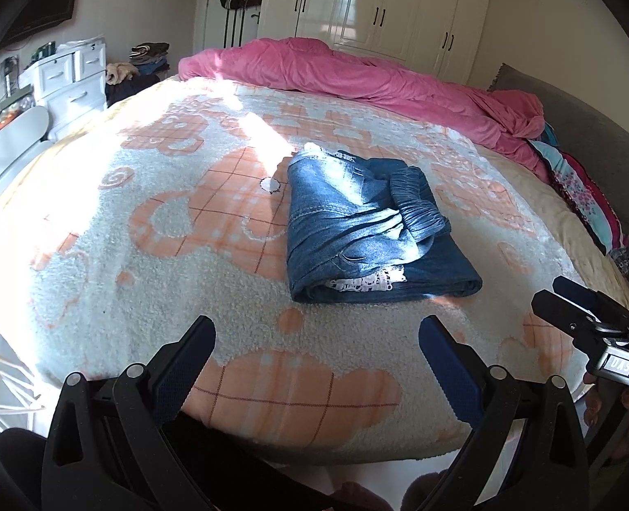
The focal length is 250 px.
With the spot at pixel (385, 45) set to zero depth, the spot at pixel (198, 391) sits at -174.6 centimeters.
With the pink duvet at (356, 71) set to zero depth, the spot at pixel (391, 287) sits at -49.5 centimeters.
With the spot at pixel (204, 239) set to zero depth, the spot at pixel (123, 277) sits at -4.7 centimeters.
